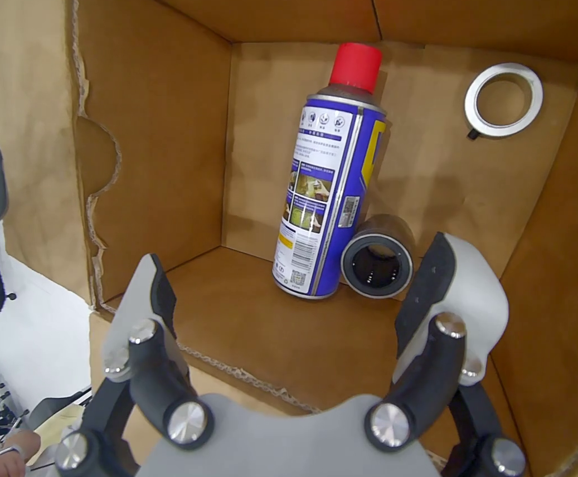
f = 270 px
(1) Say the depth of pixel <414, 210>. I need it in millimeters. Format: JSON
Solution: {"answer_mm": 229}
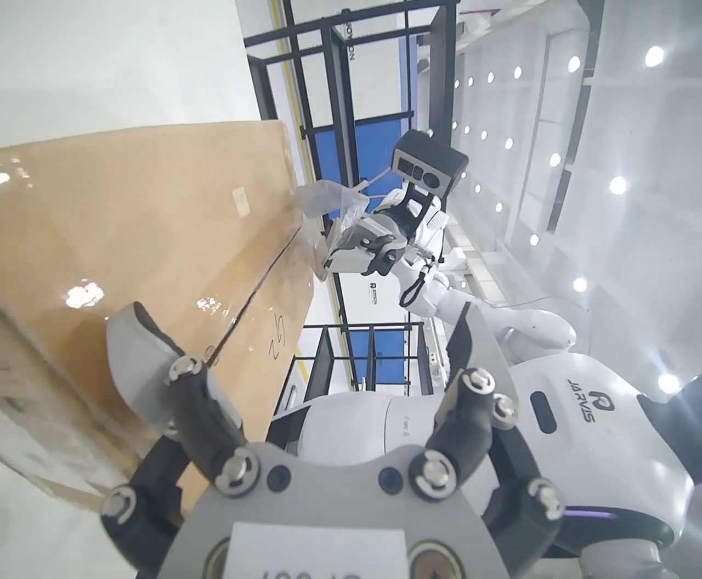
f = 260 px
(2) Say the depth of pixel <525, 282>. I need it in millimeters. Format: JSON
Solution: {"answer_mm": 4233}
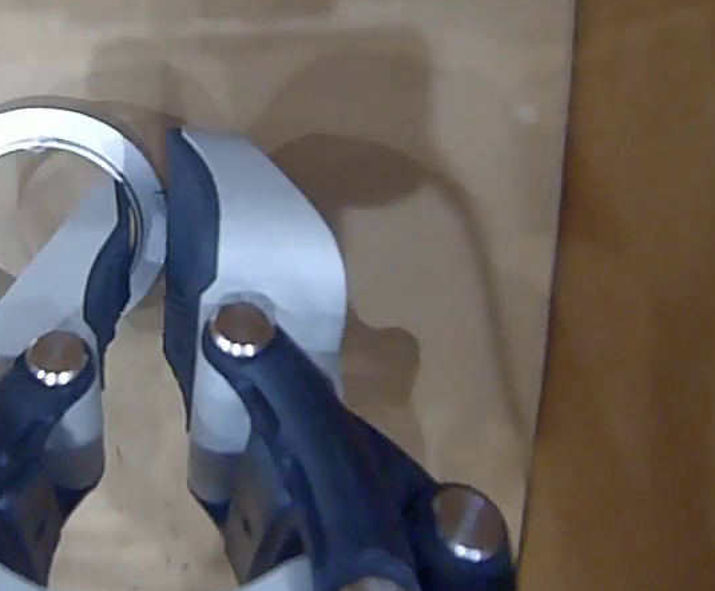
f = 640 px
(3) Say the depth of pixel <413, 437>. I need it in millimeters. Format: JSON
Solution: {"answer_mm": 164}
